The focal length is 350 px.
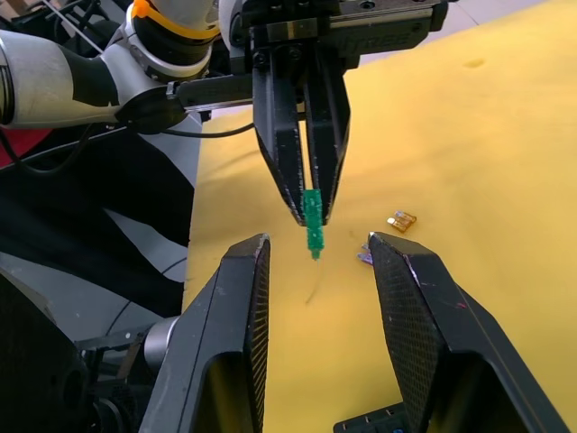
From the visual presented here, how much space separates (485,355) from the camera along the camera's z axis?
5.8 cm

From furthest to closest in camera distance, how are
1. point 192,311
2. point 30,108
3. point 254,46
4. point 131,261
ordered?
1. point 131,261
2. point 30,108
3. point 254,46
4. point 192,311

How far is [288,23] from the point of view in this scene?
127 mm

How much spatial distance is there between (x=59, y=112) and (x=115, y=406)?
0.288 metres

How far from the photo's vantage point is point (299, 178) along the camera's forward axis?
4.35 inches

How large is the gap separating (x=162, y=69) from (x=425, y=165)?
0.244 meters

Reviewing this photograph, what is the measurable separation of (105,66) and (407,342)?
31.6cm

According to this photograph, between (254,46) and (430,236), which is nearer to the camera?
(254,46)

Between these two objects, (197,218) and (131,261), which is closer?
(197,218)

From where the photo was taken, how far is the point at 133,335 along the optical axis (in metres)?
0.452

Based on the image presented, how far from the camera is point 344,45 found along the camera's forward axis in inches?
5.49

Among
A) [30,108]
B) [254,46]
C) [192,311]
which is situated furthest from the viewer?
[30,108]

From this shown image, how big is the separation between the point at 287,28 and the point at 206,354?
0.117 meters

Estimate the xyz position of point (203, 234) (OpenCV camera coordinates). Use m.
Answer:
(-0.091, 0.019, 0.363)

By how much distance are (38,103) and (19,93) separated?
0.042 feet

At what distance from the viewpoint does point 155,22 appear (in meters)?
0.240

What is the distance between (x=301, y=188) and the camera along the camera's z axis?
109mm

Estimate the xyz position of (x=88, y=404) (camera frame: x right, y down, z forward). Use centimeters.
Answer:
(-18.0, 16.8, 30.6)

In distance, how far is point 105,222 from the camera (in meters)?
0.912

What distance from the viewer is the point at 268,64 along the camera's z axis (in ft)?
0.445

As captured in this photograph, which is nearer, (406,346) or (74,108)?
(406,346)

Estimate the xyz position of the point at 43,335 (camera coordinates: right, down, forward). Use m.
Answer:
(-0.183, 0.088, 0.254)

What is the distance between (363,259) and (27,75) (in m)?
0.281
